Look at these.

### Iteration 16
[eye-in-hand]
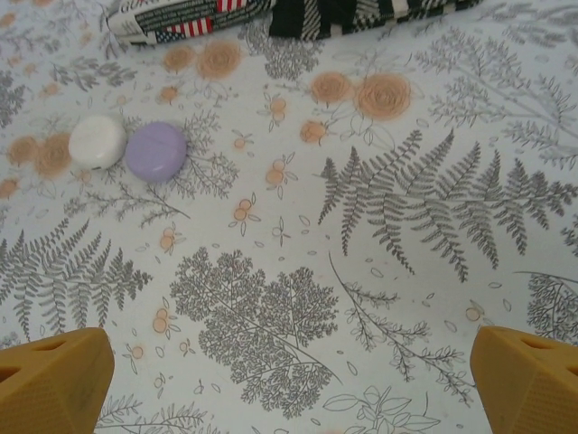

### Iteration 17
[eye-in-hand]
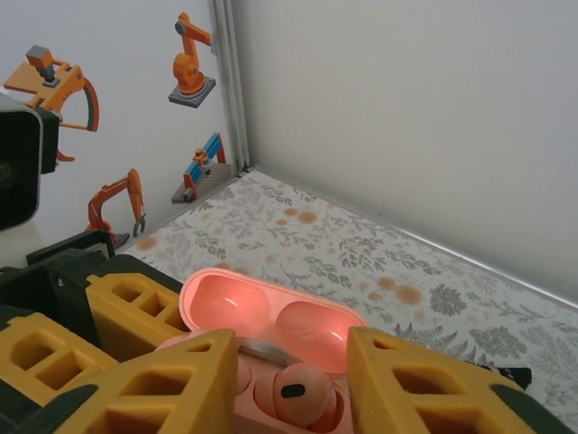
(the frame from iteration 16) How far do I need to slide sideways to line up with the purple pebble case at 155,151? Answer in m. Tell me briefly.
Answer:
Roughly 0.103 m to the left.
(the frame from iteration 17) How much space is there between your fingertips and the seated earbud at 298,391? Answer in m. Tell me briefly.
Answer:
Estimated at 0.012 m.
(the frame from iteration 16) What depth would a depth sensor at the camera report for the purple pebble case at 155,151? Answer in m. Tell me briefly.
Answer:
I'd estimate 0.272 m.
